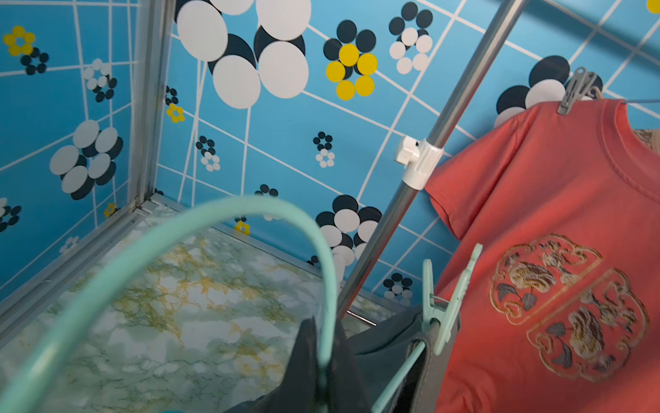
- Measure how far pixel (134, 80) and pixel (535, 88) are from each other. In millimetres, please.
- 685 millimetres.
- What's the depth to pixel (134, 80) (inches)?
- 19.1 inches.
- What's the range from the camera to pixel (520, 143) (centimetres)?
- 43.8 centimetres.
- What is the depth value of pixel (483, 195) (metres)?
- 0.483 metres.
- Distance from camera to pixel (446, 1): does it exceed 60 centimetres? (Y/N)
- N.
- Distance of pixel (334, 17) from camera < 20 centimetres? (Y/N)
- N.
